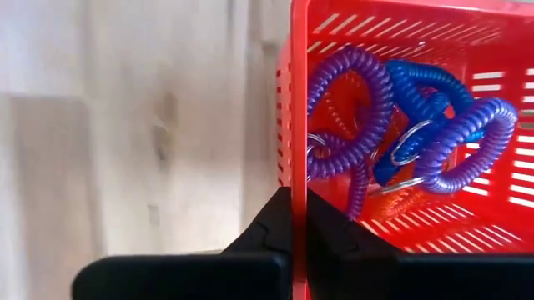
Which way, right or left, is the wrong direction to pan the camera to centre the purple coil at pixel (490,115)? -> left
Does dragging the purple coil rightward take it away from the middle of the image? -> yes
